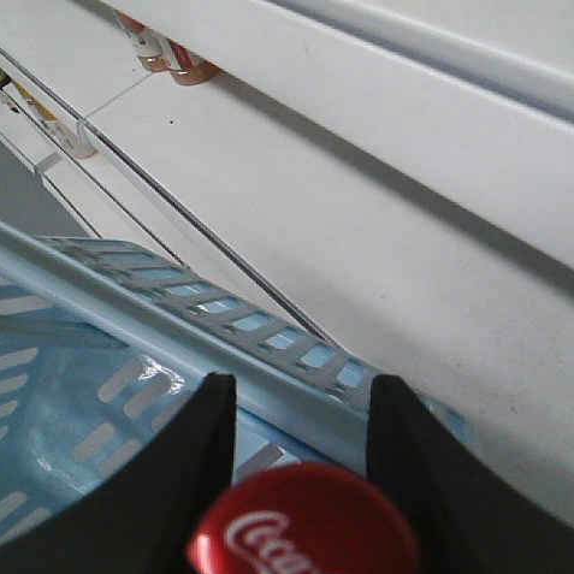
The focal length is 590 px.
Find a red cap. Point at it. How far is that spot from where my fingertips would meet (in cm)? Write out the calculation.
Where the fingertips would meet: pixel (305, 419), depth ≈ 12.0 cm
Red cap: pixel (303, 520), depth ≈ 7.1 cm
Forward = object depth − fingertip depth = 7.1 − 12.0 = -4.9 cm
Right of the fingertips ≈ 0.0 cm
Down from the fingertips ≈ 0.0 cm
Distance = √(forward² + right² + down²) = √((-4.9)² + 0.0² + 0.0²) = 4.9 cm
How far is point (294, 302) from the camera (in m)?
0.49
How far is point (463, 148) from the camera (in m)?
0.14
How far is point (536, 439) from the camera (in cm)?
37.2
